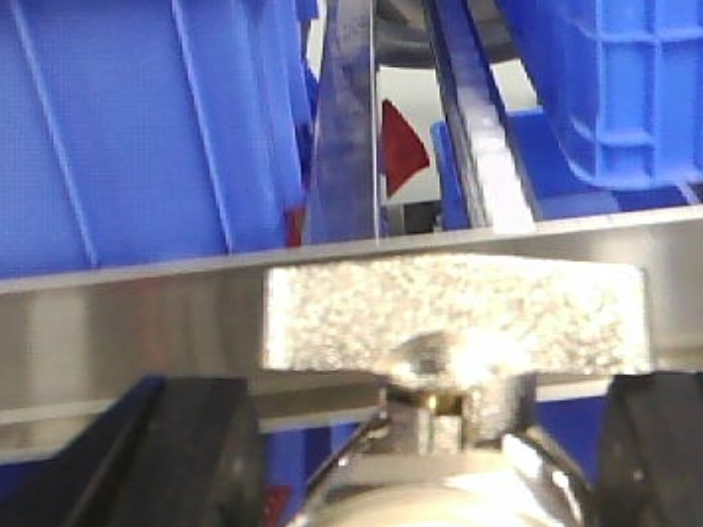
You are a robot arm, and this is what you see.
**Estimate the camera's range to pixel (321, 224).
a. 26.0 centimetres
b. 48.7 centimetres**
b. 48.7 centimetres

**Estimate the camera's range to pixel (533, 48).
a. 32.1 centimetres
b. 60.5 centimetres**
b. 60.5 centimetres

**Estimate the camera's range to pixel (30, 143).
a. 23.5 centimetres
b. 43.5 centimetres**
b. 43.5 centimetres

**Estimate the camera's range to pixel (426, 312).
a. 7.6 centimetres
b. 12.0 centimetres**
b. 12.0 centimetres

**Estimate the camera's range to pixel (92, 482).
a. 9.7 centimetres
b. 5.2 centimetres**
a. 9.7 centimetres

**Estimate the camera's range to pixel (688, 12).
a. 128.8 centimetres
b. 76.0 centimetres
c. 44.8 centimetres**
c. 44.8 centimetres

